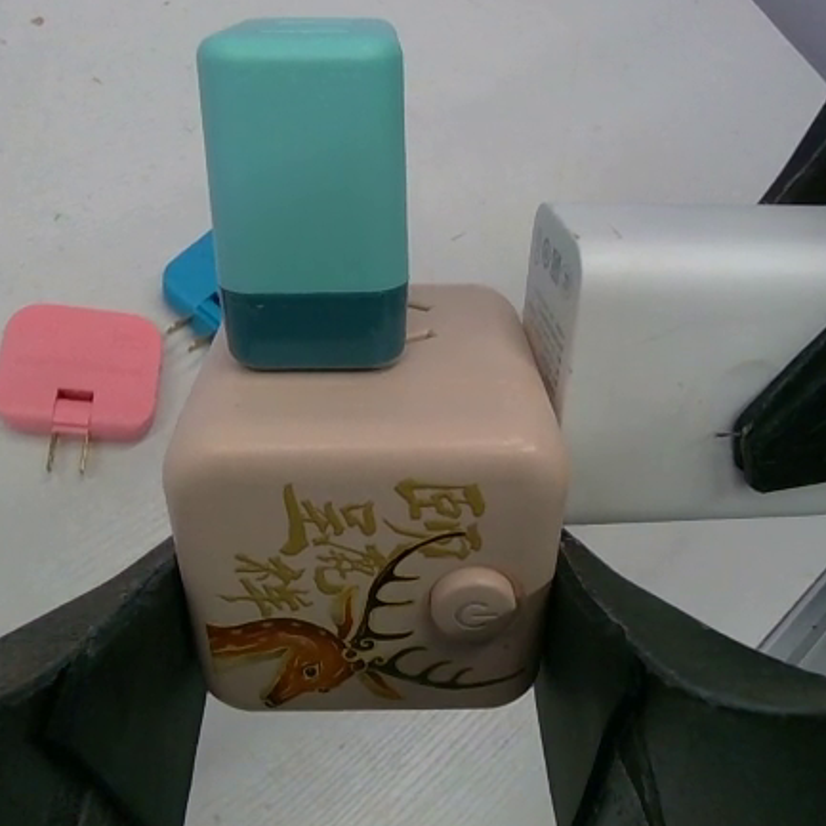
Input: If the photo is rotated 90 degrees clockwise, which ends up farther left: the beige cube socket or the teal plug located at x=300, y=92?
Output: the beige cube socket
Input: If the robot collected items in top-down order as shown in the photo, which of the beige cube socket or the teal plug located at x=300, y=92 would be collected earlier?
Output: the teal plug
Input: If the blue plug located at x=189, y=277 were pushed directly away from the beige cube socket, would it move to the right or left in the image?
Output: left
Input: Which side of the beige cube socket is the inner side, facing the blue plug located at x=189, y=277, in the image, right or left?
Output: left
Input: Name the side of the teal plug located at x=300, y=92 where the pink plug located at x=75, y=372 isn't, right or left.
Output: right
